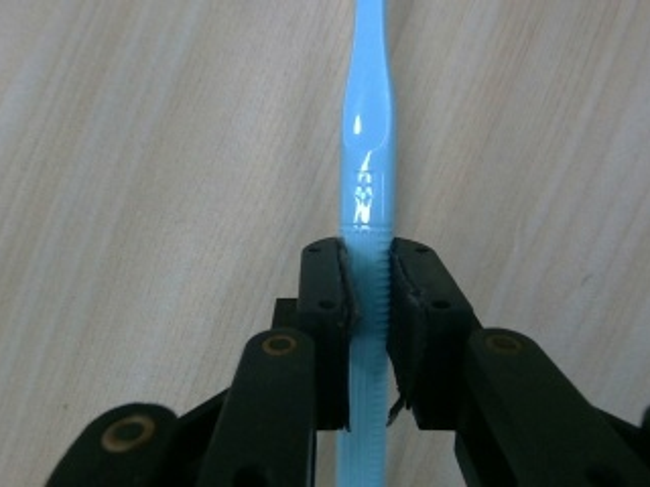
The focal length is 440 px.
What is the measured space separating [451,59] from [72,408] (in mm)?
146

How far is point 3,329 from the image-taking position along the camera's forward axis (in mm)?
127

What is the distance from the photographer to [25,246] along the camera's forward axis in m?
0.127

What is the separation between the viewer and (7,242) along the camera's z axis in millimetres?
127

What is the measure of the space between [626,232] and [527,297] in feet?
0.104

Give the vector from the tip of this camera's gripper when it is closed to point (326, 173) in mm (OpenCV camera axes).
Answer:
(-11, -26, 11)

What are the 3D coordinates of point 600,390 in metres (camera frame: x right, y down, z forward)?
(0.075, 0.040, 0.118)

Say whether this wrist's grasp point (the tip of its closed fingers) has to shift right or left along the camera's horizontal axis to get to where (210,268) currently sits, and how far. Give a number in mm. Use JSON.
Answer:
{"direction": "left", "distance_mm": 44}

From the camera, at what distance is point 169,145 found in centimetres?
12.5

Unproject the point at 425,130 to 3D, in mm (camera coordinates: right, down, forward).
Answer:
(28, -31, 121)

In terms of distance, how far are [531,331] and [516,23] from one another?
8.4 centimetres

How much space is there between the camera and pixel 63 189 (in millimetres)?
126

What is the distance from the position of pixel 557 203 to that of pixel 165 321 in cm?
11.4

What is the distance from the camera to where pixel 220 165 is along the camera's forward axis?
0.125 meters

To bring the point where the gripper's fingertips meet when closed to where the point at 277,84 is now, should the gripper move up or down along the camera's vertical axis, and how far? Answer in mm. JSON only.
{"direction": "up", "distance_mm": 51}

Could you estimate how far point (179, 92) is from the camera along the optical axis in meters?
0.124

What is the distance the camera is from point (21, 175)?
12.6 centimetres

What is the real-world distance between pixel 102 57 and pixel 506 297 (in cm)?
13.2

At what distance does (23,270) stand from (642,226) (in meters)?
0.174

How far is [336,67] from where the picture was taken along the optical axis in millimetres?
122

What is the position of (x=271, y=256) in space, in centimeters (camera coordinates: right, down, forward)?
(-1.5, 0.4, 12.4)

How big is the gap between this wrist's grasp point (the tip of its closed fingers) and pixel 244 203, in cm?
4.0
